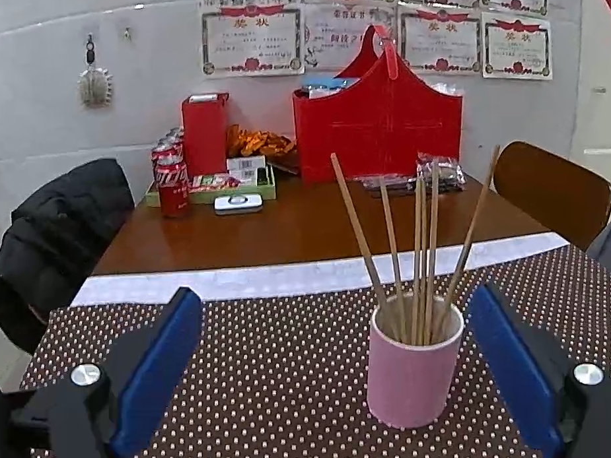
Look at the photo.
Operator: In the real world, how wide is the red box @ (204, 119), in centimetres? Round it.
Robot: The red box @ (204, 119): about 10 cm.
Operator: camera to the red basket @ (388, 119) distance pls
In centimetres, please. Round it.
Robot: Estimated at 95 cm.
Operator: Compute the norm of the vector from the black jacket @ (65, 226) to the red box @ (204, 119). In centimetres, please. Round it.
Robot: They're about 43 cm apart.
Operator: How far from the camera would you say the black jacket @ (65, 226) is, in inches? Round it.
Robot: About 25 in from the camera.
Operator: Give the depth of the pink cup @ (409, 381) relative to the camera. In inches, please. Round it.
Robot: About 12 in from the camera.
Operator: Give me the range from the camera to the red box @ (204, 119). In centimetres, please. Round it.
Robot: Roughly 93 cm.
